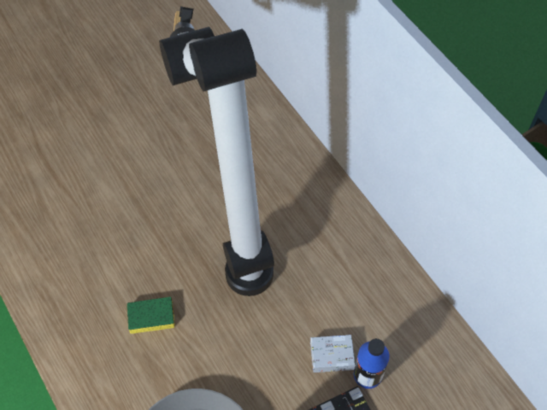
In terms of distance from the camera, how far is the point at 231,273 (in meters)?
1.703

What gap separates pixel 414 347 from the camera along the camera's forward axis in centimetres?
165.5

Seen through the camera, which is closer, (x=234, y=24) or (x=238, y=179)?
(x=238, y=179)

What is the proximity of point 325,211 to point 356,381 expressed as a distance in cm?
40.3

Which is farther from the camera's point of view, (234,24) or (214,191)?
(234,24)

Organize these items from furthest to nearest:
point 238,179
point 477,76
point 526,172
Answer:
point 477,76
point 238,179
point 526,172

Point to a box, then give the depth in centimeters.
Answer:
(332, 354), 161.6 centimeters

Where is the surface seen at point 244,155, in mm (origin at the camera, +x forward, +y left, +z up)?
(1397, 50, 85)

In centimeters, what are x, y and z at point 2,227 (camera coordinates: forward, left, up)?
(180.1, 60.5, -5.1)

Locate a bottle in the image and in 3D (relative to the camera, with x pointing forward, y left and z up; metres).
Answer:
(371, 364), at (1.510, -0.183, -0.299)

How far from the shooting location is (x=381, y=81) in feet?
4.974

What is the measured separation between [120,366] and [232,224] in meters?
0.383

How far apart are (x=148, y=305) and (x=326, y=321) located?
1.220 feet

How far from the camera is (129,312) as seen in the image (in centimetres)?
166.6

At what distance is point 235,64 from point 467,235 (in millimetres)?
570

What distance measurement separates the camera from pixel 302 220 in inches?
71.29

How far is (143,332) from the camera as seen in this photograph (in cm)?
167.1

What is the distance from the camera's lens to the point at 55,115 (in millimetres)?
1964

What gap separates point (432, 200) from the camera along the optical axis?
156.0 centimetres
